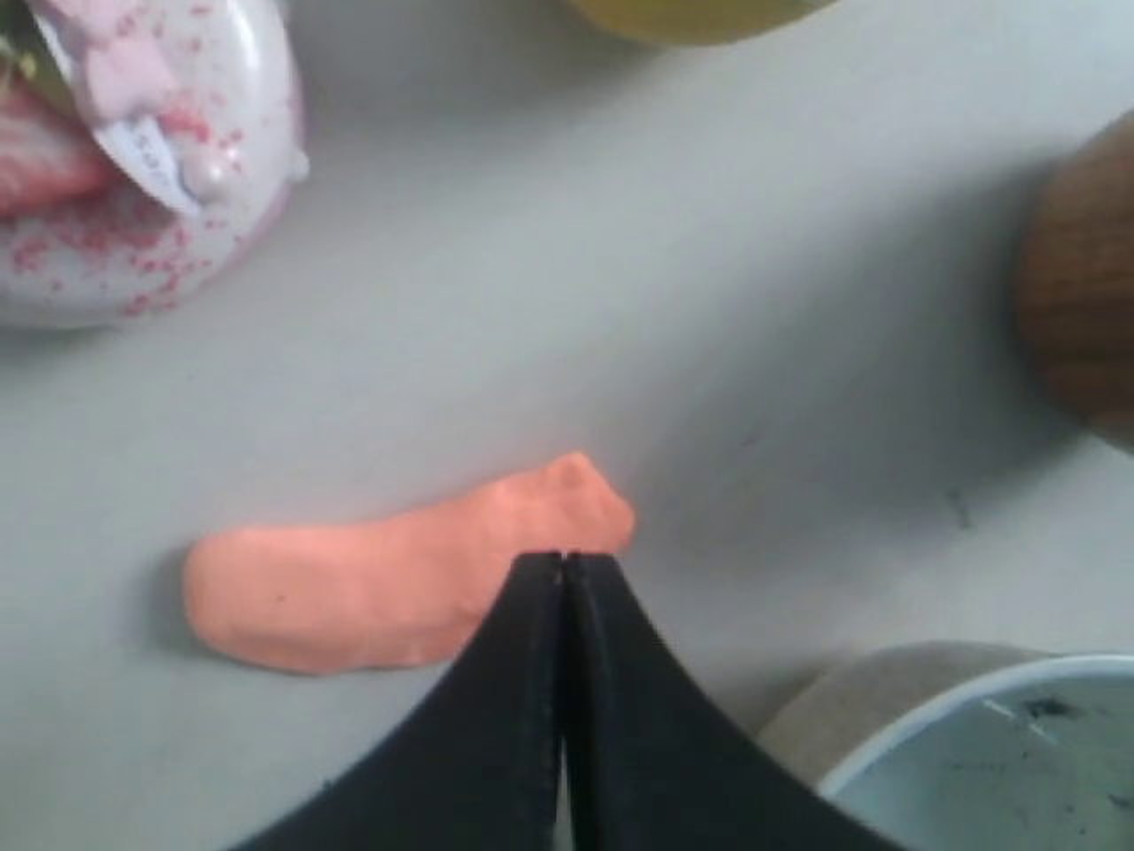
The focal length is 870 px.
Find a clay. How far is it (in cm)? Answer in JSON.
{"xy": [392, 593], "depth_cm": 16.7}
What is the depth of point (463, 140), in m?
0.17
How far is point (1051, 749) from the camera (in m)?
0.20
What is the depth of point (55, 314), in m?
0.12
